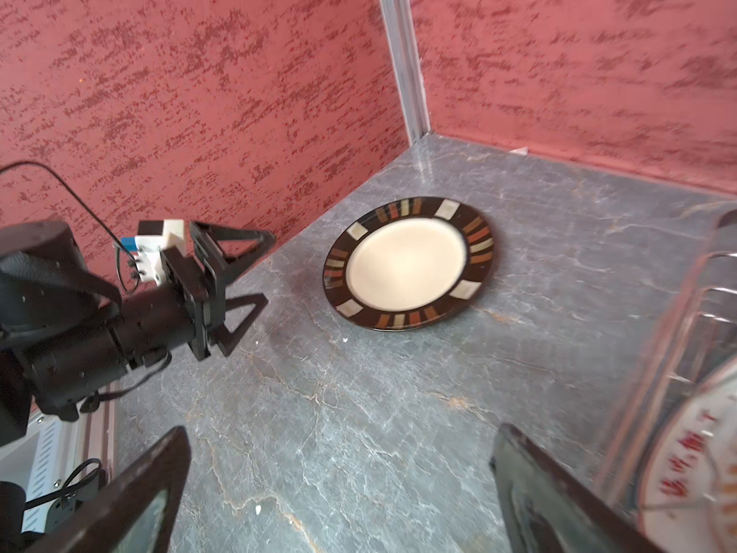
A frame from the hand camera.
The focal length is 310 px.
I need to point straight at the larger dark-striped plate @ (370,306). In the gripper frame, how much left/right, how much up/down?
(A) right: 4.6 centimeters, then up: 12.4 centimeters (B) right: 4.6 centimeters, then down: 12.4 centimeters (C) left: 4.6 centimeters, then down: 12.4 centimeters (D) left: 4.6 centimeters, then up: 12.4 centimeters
(B) right: 4.6 centimeters, then down: 12.4 centimeters
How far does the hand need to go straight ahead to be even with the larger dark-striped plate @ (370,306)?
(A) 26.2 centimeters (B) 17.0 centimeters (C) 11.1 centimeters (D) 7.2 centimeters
(A) 26.2 centimeters
